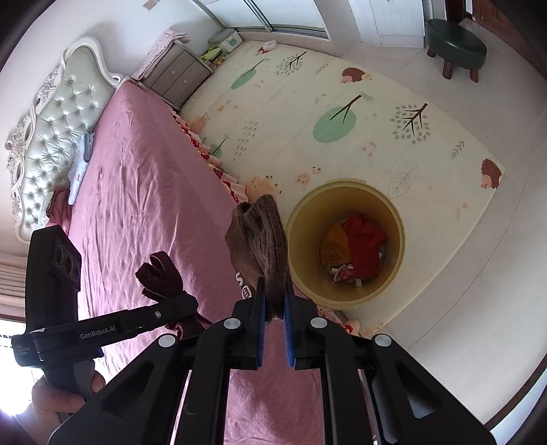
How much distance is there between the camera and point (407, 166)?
621 millimetres

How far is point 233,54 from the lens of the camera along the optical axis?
4.113ft

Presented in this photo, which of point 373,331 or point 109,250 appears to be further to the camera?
point 373,331

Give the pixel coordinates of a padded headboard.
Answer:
(51, 137)

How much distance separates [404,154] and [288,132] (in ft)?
1.663

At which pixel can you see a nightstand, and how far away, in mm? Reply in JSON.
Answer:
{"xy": [177, 75], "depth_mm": 1136}

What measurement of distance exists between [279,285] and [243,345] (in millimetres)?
40

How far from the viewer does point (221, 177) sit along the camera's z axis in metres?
0.735

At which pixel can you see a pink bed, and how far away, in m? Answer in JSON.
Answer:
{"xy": [143, 191], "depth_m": 0.411}

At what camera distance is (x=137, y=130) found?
21.00 inches

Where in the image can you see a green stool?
(456, 44)

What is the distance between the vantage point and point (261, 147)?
91.9 cm

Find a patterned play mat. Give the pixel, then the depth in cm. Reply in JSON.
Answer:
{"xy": [342, 113], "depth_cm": 76.5}

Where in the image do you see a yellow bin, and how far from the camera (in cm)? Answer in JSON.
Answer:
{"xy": [396, 219], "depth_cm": 39.1}

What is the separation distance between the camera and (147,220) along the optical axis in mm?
375

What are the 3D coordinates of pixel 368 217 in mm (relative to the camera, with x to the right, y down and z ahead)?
(298, -38, 602)

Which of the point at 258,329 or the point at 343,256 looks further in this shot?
the point at 343,256

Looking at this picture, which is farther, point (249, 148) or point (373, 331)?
point (249, 148)

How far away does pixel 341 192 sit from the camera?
0.498m

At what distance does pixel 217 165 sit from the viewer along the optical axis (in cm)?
85.7

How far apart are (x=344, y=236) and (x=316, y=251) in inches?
4.12

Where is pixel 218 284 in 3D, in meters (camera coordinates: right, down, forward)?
(-0.079, 0.079, 0.292)

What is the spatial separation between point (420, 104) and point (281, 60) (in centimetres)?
86.3
